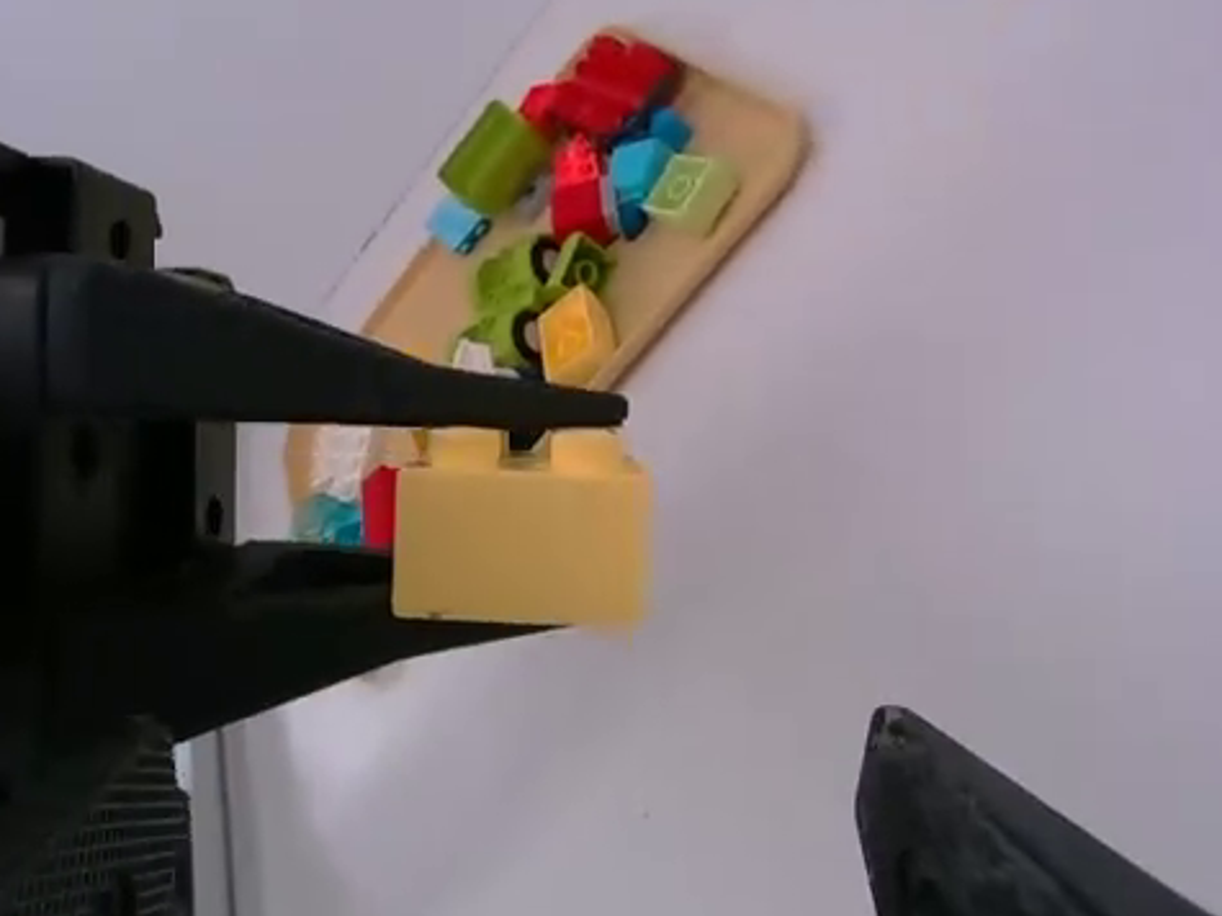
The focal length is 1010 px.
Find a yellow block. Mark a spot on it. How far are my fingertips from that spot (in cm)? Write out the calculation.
Where the fingertips would meet: pixel (514, 770), depth: about 9.5 cm
Yellow block: pixel (508, 541), depth: about 13.2 cm
Ahead = object depth - fingertip depth = 13.2 - 9.5 = 3.7 cm
Right of the fingertips: about -0.1 cm
Down from the fingertips: about -1.6 cm
Distance = sqrt(ahead^2 + right^2 + down^2) = sqrt(3.7^2 + (-0.1)^2 + (-1.6)^2) = 4.0 cm
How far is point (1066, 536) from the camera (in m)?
0.298
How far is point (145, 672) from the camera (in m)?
0.132
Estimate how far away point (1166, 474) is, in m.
0.284
